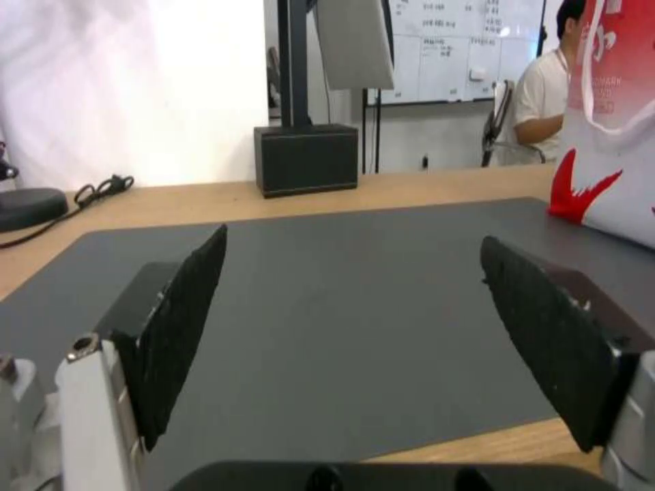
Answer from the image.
Please report the distance between the lens and point (456,128).
a: 316 centimeters b: 164 centimeters c: 85 centimeters
a
So how far away from us is point (472,140) in this picture?
a: 322 centimeters b: 1481 centimeters c: 691 centimeters
a
Compare the depth of point (512,116) and point (313,446). Which is farther?
a: point (512,116) b: point (313,446)
a
